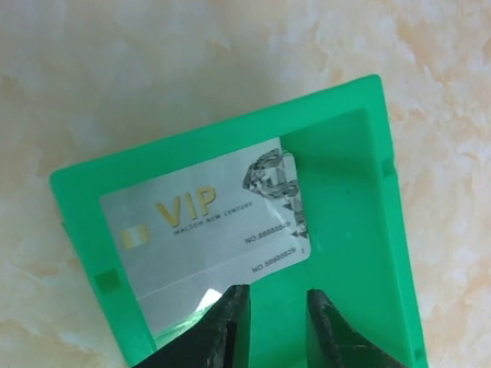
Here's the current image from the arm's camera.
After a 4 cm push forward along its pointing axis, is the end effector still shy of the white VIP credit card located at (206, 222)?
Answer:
yes
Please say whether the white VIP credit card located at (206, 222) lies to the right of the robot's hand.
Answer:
no
